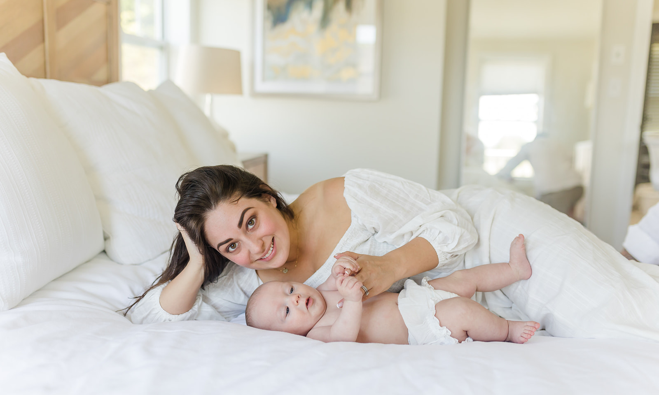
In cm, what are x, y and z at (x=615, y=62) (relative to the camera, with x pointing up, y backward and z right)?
(92, -330, 195)

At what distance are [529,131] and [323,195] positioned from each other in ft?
8.35

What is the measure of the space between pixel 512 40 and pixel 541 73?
12.3 inches

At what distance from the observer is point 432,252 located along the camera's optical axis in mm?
1210

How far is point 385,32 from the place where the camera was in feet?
11.3

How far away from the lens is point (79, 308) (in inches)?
40.5

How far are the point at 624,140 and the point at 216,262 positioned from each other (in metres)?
3.19

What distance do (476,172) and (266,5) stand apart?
1.95 metres

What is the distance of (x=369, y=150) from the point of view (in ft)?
11.8

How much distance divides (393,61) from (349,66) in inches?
12.4

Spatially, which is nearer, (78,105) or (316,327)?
(316,327)

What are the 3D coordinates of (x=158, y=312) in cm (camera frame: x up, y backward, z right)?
(-27, -113, -40)

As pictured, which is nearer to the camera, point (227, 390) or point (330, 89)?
point (227, 390)

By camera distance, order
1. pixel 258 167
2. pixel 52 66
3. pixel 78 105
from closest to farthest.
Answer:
pixel 78 105, pixel 52 66, pixel 258 167

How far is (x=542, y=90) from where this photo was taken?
341 cm

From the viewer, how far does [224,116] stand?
12.3ft

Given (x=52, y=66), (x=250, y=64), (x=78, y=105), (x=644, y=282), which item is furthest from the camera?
(x=250, y=64)

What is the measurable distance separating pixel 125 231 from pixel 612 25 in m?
3.39

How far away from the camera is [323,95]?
3537 millimetres

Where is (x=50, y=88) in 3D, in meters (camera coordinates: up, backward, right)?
(0.31, -1.39, -0.80)

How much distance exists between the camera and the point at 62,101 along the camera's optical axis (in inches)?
54.4

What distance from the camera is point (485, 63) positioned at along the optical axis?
3445 mm
